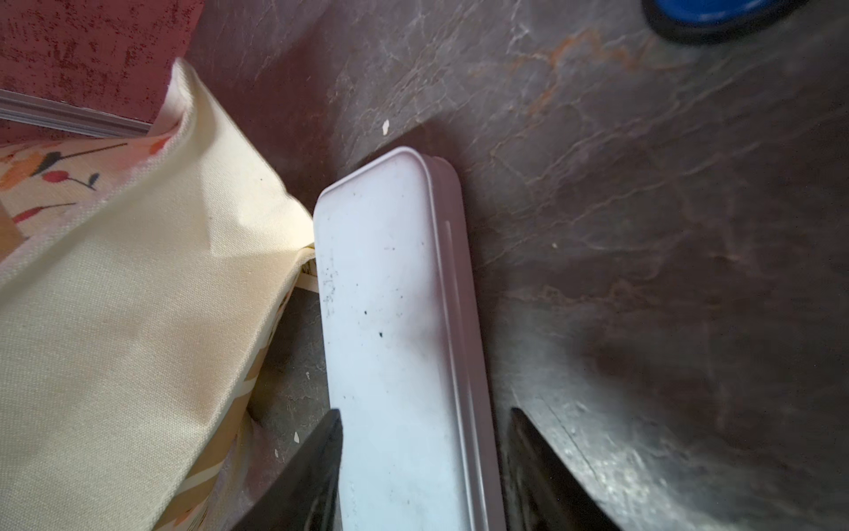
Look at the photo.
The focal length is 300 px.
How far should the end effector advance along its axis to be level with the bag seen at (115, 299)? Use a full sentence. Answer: Depth-wise, along the approach, the bag seen at (115, 299) lies in front of the fingers by 6.0 cm.
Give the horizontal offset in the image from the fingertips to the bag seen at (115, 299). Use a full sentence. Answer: Measured sideways from the fingers, the position of the bag seen at (115, 299) is 15.2 cm left.
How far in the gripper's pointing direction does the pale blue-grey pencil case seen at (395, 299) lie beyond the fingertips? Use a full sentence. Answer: The remaining forward travel before the fingers are even with the pale blue-grey pencil case seen at (395, 299) is 4.3 cm.
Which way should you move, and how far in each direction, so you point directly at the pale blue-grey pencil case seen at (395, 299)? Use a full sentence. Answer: The lateral and vertical move bringing the gripper in line with the pale blue-grey pencil case seen at (395, 299) is 1.1 cm left and 1.7 cm up.
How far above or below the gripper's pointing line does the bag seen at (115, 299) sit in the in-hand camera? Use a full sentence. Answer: In the eye-in-hand camera, the up/down gap between the gripper's aim and the bag seen at (115, 299) is 0.5 cm up.
